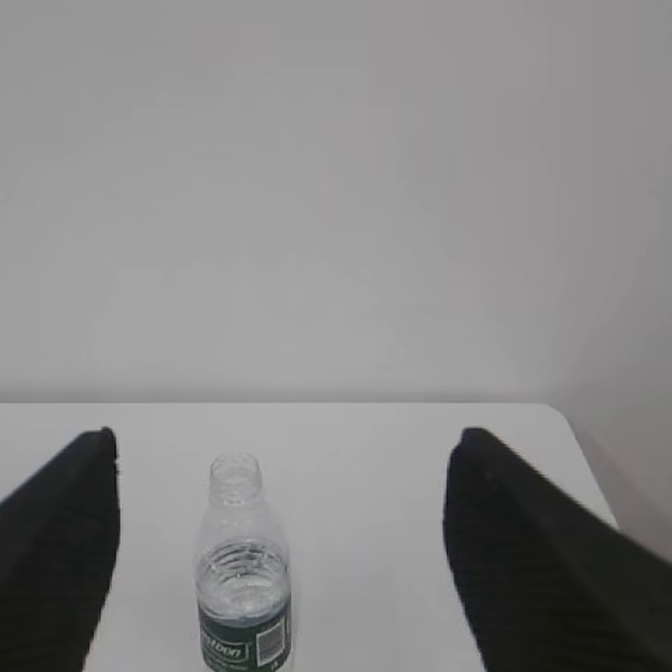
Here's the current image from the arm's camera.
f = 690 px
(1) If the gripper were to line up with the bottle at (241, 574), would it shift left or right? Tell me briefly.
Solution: Confirmed: left.
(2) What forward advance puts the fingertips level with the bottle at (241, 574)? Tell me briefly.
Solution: 8.4 in from the fingertips.
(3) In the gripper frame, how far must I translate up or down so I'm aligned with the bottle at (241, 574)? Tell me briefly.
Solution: The gripper should go 9.6 in down.
